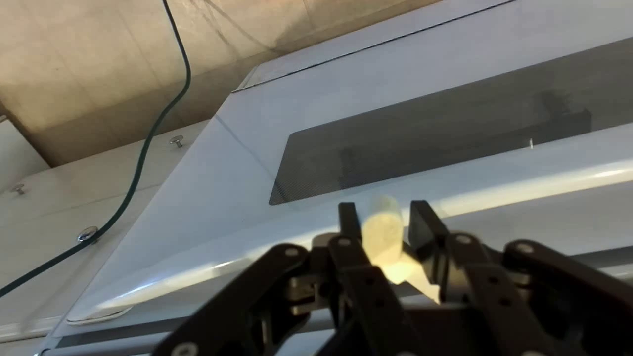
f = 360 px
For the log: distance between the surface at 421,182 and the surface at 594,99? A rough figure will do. 0.21 m
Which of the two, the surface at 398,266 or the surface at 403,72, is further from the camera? the surface at 403,72
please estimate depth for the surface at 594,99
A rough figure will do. 0.31 m
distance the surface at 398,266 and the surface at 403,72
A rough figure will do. 0.41 m
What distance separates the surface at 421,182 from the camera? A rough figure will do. 0.21 m
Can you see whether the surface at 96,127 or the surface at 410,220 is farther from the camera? the surface at 96,127
